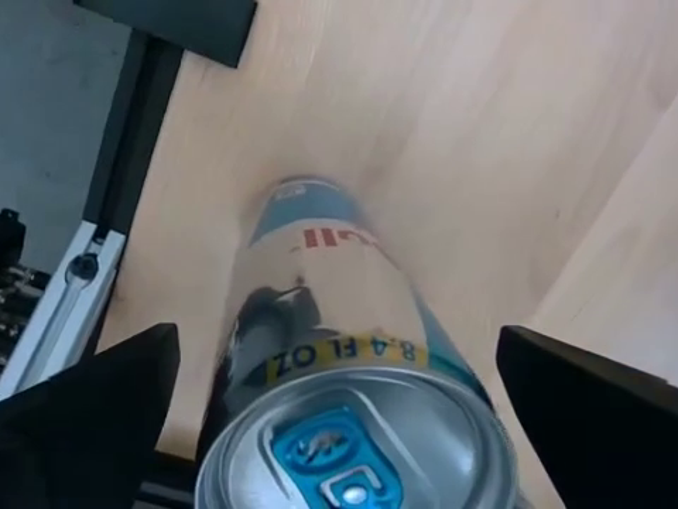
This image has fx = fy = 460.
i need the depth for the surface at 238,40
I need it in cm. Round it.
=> 16 cm
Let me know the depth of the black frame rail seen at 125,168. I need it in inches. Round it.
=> 7 in
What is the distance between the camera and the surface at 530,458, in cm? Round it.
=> 26 cm
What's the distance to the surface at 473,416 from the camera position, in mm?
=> 69 mm
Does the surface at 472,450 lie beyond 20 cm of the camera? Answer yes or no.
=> No
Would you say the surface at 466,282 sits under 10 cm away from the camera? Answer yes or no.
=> No
